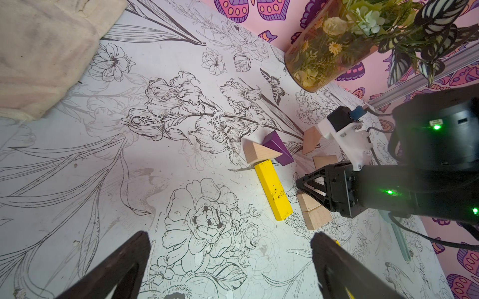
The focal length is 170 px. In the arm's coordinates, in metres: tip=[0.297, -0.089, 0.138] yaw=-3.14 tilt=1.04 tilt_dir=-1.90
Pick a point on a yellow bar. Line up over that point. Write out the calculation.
Yellow bar: at (273, 189)
Where the gripper would land: (177, 241)
Offset right in the image ≈ 0.140 m
Offset up in the image ≈ 0.070 m
Image right, in the arm's axes = (cos(yaw), sin(yaw)) = (cos(-3.14), sin(-3.14)) = (-1.000, -0.002)
Image up, in the arm's axes = (-sin(yaw), cos(yaw)) = (0.002, -1.000)
Move = offset right * image right + offset up * image up = 0.140 * (-1.000, -0.002) + 0.070 * (0.002, -1.000) = (-0.140, -0.070) m
Goal = tip + move = (0.297, -0.089) + (-0.140, -0.070) = (0.157, -0.159) m
Distance to move = sqrt((-0.140)^2 + (-0.070)^2) = 0.157 m
Lined up before the move (within 0.02 m)? 0.157 >= 0.02, so no
